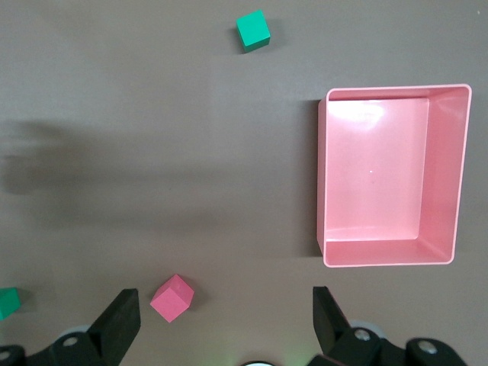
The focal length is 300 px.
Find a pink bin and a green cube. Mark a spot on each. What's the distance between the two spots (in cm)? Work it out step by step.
Pink bin: at (392, 142), depth ≈ 60.5 cm
Green cube: at (253, 30), depth ≈ 52.5 cm
Difference across the image ≈ 34.6 cm
Depth difference = 60.5 - 52.5 = 8.0 cm
Straight-line distance = √(difference across the image² + depth difference²) = √(34.6² + 8.0²) = 35.5 cm
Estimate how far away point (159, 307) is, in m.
0.610
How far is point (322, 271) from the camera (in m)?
0.663
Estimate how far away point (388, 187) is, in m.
0.623
